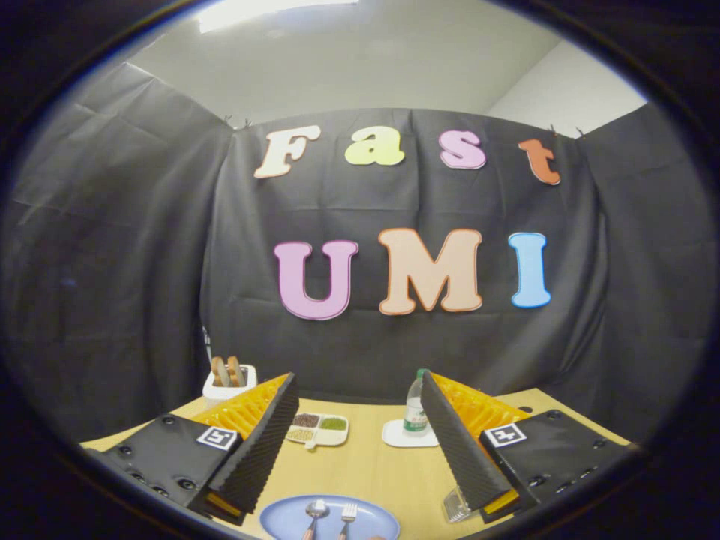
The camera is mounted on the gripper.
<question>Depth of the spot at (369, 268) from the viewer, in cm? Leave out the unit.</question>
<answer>78.1</answer>
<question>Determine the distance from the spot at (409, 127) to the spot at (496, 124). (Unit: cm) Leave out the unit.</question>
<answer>43.1</answer>
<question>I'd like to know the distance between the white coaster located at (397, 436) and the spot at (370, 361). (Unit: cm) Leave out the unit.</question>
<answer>31.6</answer>
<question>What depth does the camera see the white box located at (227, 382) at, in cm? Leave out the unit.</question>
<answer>45.6</answer>
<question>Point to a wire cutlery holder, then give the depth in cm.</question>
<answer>wire cutlery holder not found</answer>
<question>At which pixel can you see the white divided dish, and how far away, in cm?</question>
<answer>(317, 430), 47.0 centimeters</answer>
